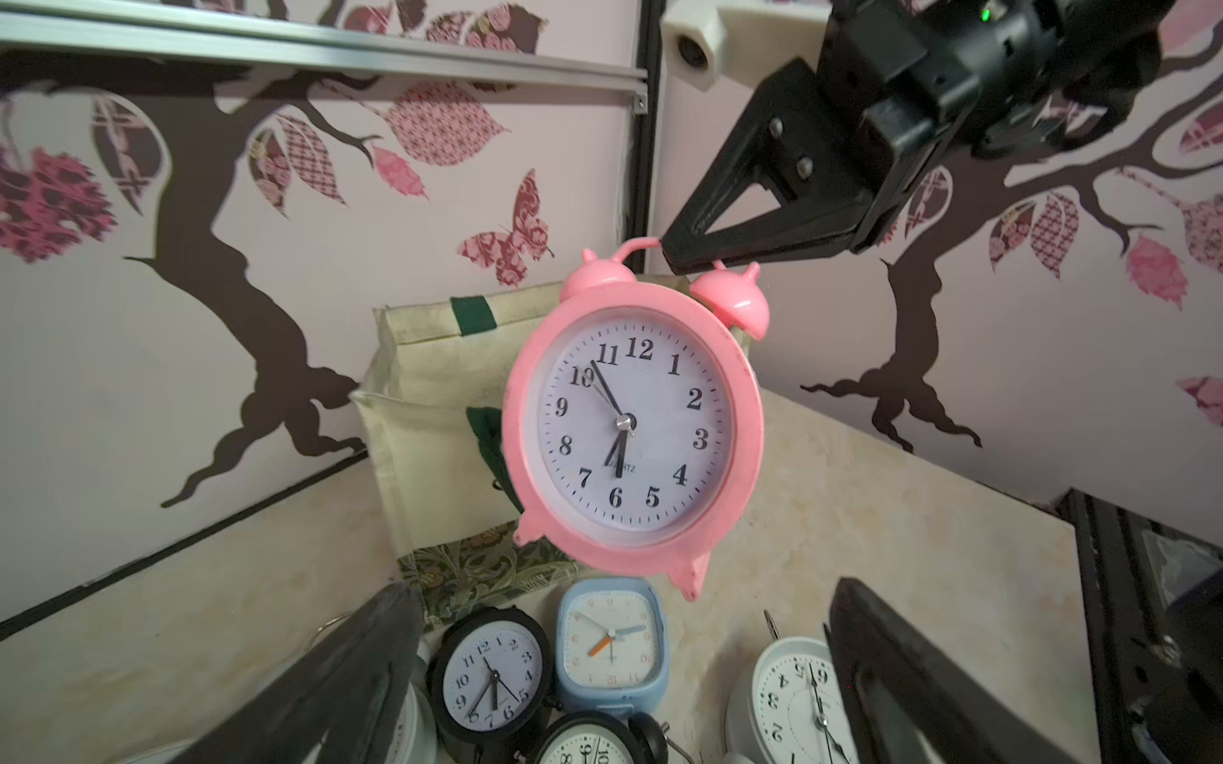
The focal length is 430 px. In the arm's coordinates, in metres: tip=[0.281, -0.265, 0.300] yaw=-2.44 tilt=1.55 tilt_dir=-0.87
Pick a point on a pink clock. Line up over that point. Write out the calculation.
Pink clock: at (632, 424)
Spot straight below the gripper: below the image
Offset right in the image ≈ 0.007 m
Offset up in the image ≈ 0.073 m
Image right, in the arm's axes = (cos(yaw), sin(yaw)) = (cos(-2.44), sin(-2.44)) = (-0.764, -0.645)
Image up, in the arm's axes = (-sin(yaw), cos(yaw)) = (0.645, -0.764)
Move = offset right * image right + offset up * image up = 0.007 * (-0.764, -0.645) + 0.073 * (0.645, -0.764) = (0.042, -0.060) m
Goal = tip + move = (0.281, -0.265) + (0.042, -0.060) = (0.323, -0.325) m
Distance to move = sqrt(0.042^2 + (-0.060)^2) = 0.073 m
Already lined up (within 0.02 m)? 0.073 >= 0.02, so no
